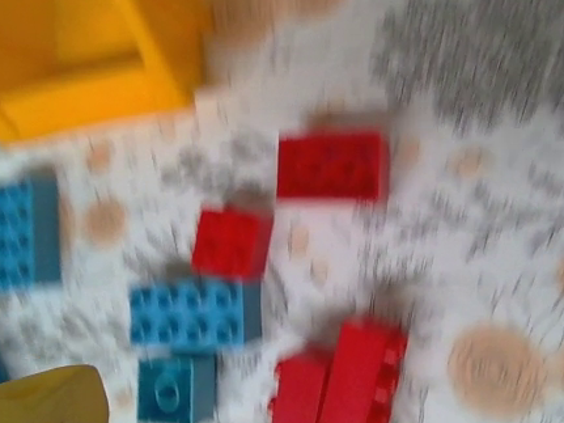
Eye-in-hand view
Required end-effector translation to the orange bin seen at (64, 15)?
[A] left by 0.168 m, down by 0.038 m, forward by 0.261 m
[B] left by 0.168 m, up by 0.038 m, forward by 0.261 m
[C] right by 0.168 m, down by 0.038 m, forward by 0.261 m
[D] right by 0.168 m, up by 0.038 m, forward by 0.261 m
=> [B] left by 0.168 m, up by 0.038 m, forward by 0.261 m
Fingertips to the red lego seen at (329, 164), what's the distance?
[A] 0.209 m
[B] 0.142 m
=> [B] 0.142 m
